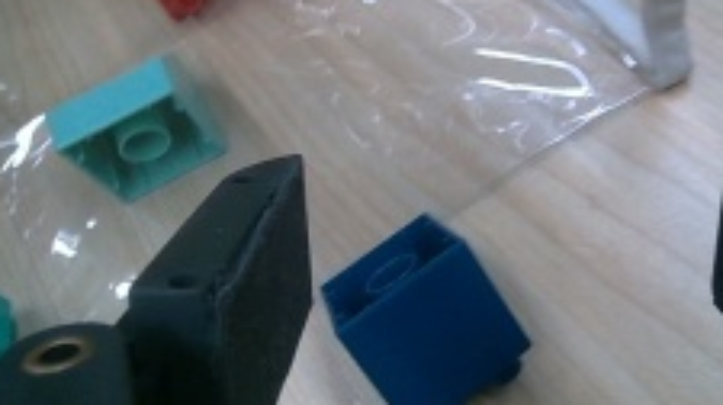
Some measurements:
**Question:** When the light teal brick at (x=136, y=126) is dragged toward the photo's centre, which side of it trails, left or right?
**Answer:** left

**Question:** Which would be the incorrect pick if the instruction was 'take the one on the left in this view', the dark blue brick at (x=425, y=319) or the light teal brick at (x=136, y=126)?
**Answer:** the dark blue brick

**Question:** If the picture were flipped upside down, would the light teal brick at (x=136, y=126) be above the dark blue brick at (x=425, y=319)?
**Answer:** no

